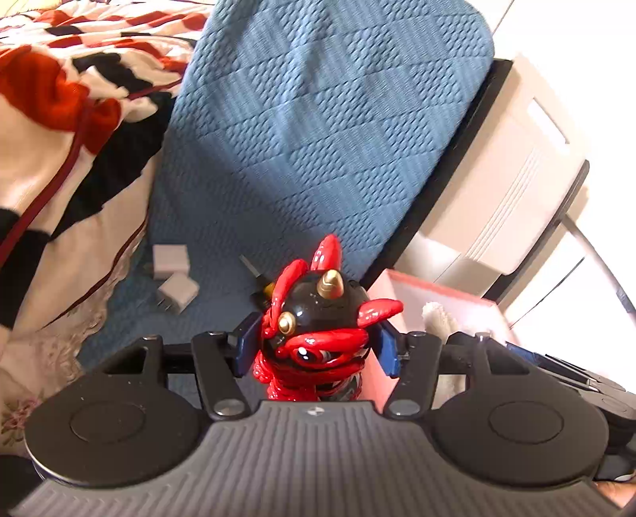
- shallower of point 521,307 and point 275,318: point 275,318
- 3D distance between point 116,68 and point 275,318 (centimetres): 47
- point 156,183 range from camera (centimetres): 36
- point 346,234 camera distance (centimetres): 44
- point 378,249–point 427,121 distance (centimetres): 20
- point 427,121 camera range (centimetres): 34
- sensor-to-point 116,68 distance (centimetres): 31
